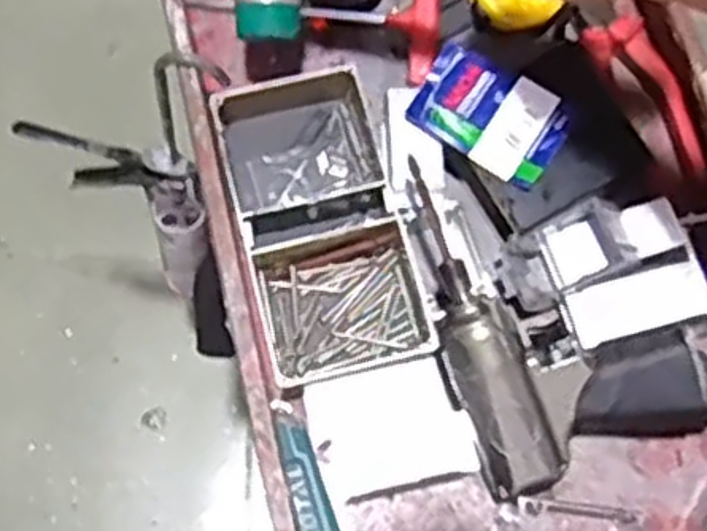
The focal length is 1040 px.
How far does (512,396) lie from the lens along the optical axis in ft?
2.062

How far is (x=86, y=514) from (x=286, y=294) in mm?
707

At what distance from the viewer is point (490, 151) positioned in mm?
677

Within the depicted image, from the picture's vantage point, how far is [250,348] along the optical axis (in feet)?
2.096

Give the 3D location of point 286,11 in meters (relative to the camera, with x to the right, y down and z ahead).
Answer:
(-0.044, -0.165, 0.665)

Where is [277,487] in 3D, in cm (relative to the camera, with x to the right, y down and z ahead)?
(-4.5, 12.9, 61.6)

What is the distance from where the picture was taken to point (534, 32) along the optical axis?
2.515 feet

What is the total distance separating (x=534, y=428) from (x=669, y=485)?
0.117 metres

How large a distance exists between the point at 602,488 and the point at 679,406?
86 mm

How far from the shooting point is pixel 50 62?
140.3 centimetres

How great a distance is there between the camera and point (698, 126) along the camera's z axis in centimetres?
72.2

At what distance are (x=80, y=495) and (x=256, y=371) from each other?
733mm

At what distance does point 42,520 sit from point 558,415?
32.92 inches

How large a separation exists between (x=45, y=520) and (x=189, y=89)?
778mm

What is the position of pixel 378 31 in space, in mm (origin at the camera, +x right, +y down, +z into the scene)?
(18, -173, 755)

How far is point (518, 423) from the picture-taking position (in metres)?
0.629

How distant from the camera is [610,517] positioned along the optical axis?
66.6 centimetres

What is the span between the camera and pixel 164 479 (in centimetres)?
129.1
